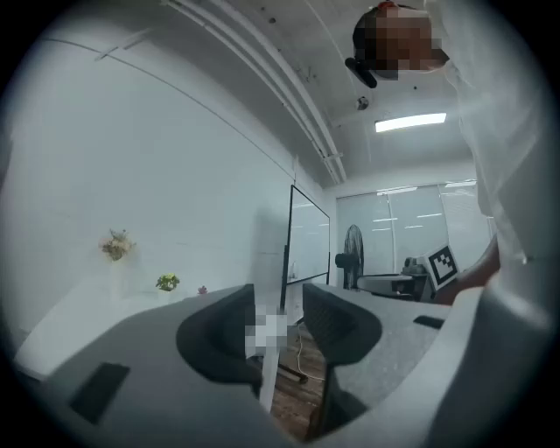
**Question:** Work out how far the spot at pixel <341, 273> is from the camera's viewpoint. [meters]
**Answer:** 2.384 m

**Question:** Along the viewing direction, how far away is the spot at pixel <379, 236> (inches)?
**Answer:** 83.9 in

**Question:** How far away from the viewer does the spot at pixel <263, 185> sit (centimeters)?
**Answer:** 133.7 cm

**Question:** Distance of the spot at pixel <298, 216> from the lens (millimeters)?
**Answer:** 1245 mm

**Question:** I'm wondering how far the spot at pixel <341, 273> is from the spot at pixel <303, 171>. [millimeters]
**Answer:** 2092 mm

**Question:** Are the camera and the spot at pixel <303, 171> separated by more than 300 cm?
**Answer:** Nope

